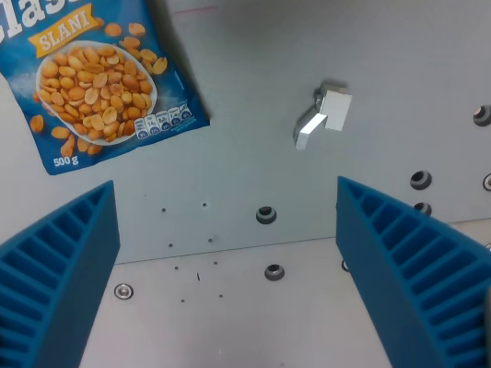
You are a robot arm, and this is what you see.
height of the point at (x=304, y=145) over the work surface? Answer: 0.017 m
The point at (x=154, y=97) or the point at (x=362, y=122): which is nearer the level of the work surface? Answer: The point at (x=362, y=122)
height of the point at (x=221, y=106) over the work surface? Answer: 0.000 m
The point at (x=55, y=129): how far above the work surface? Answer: 0.019 m
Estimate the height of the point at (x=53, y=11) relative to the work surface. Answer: 0.036 m
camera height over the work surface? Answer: 0.428 m
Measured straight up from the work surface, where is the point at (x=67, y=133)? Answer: 0.021 m
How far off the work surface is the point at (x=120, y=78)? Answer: 0.029 m
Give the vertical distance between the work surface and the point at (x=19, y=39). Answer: 0.031 m
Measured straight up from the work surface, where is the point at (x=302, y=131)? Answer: 0.020 m
